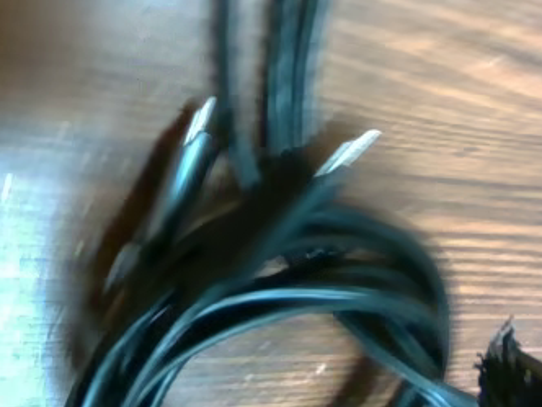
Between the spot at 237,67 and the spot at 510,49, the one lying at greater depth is the spot at 510,49.
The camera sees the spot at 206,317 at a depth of 116 millimeters.
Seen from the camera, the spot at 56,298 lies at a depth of 111 millimeters.
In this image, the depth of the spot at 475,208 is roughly 150 millimeters.
